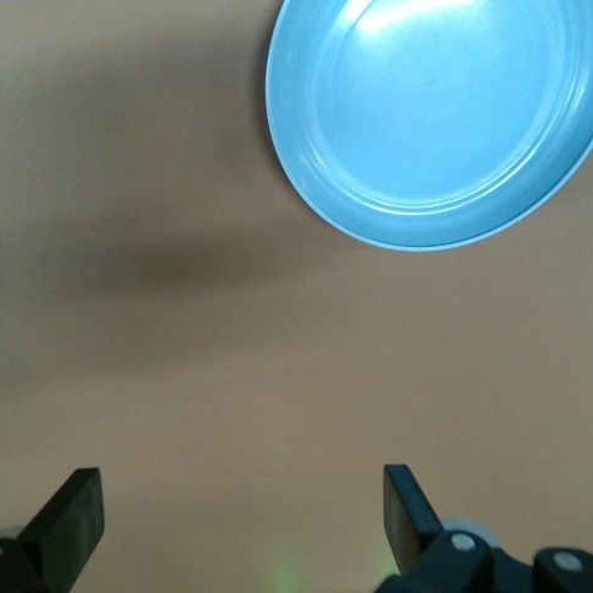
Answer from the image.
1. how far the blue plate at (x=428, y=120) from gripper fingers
237 millimetres
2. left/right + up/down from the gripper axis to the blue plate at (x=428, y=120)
106 millimetres to the right, then 153 millimetres up
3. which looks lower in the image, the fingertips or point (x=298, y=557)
point (x=298, y=557)
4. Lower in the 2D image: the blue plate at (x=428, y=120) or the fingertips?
the fingertips
